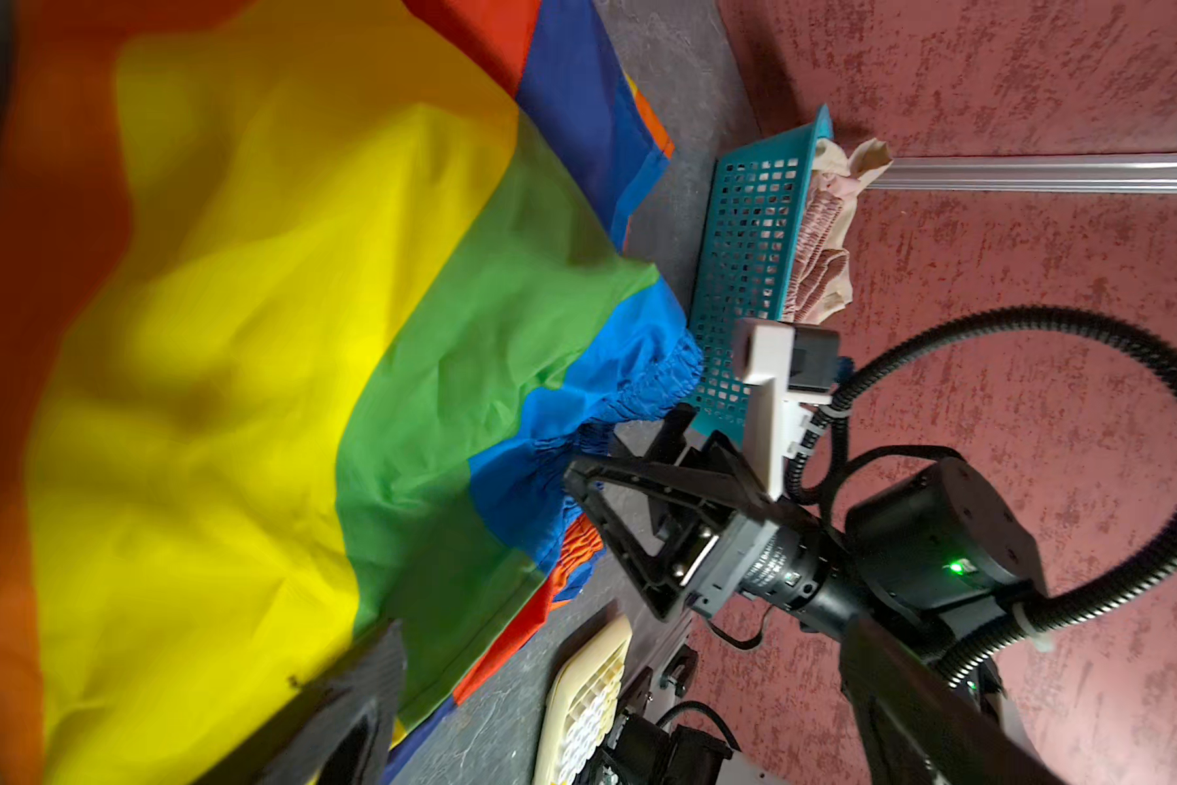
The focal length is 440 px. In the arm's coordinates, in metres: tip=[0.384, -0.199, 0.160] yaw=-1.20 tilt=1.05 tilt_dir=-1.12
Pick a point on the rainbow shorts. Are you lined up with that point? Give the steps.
Rainbow shorts: pixel (272, 341)
Spot straight below the gripper: (319, 486)
Offset right in the picture ≈ -0.008 m
Offset up in the picture ≈ 0.050 m
Picture right, in the arm's axes = (cos(yaw), sin(yaw)) = (cos(-1.20), sin(-1.20)) = (0.362, -0.932)
Picture up, in the arm's axes = (-sin(yaw), cos(yaw)) = (0.932, 0.362)
Move = offset right × picture right + offset up × picture up = -0.008 × (0.362, -0.932) + 0.050 × (0.932, 0.362) = (0.044, 0.026) m
Target = tip + move = (0.384, -0.199) + (0.044, 0.026) = (0.428, -0.173) m
Length of the move = √(0.044² + 0.026²) = 0.051 m
Lined up (within 0.02 m)? 0.051 ≥ 0.02, so no
